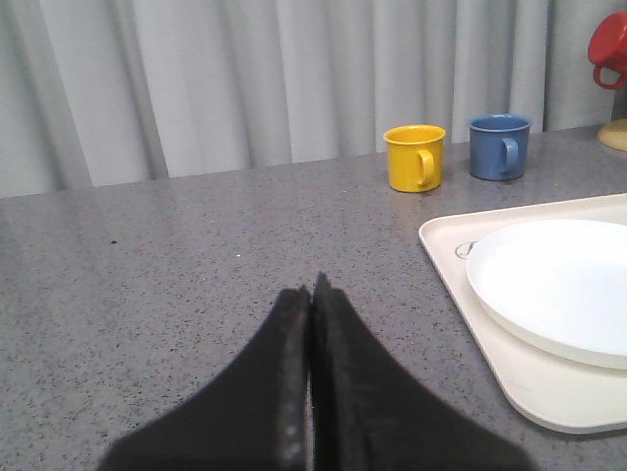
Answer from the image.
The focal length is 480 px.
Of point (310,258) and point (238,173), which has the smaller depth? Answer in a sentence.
Of point (310,258) and point (238,173), the shallower in depth is point (310,258).
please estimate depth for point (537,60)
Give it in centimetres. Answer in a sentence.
The distance between the lens and point (537,60) is 70.6 centimetres.
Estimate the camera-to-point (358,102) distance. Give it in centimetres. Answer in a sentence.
The camera is separated from point (358,102) by 73.3 centimetres.
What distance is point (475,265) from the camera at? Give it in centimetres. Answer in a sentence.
The z-distance from the camera to point (475,265) is 41.4 centimetres.
